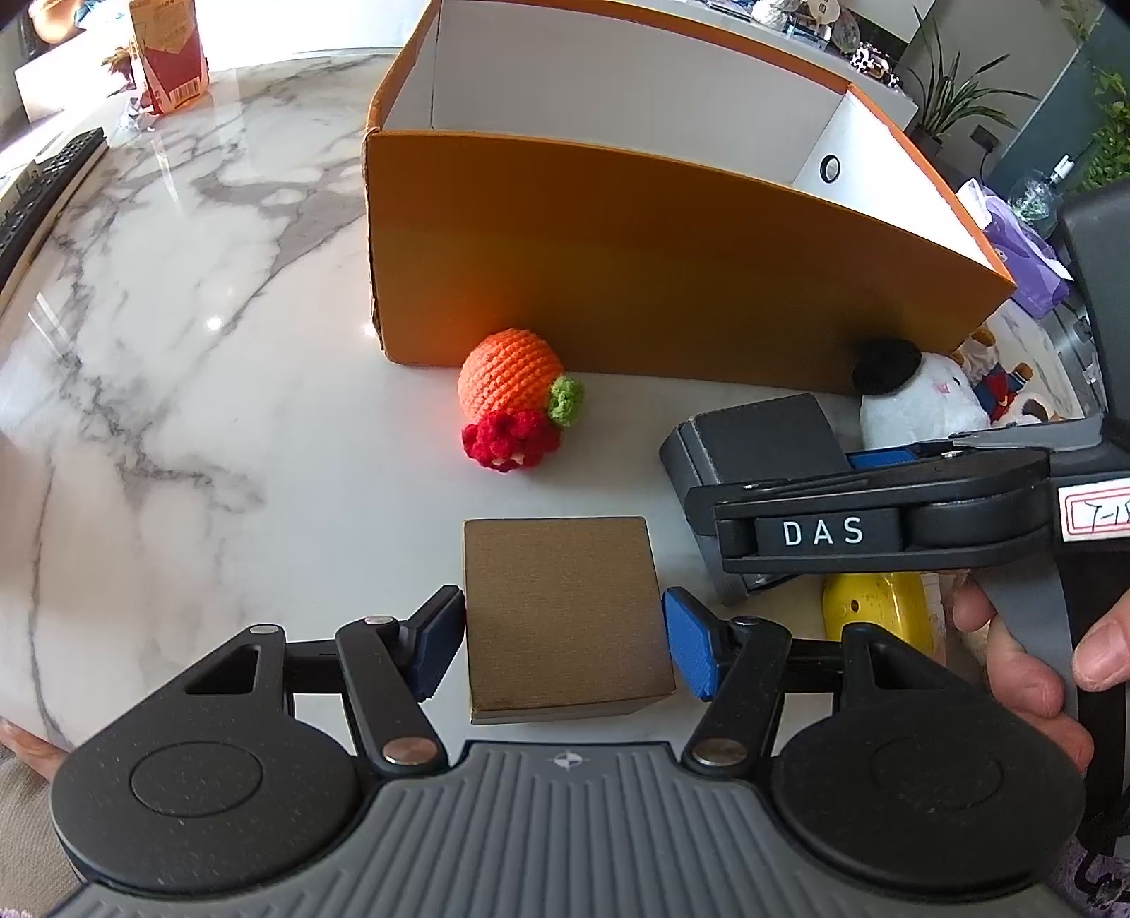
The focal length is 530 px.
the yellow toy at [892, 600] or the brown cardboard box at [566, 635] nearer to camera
The brown cardboard box

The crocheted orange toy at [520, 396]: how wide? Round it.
5 centimetres

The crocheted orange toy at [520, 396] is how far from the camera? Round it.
19 centimetres

